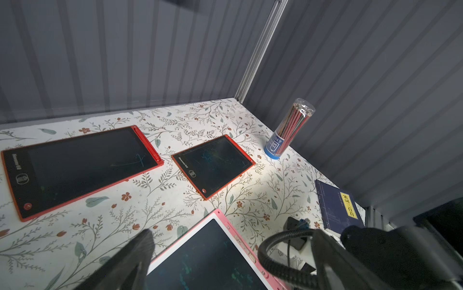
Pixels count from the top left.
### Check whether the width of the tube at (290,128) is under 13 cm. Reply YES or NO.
YES.

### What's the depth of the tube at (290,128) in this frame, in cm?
About 52.2 cm from the camera.

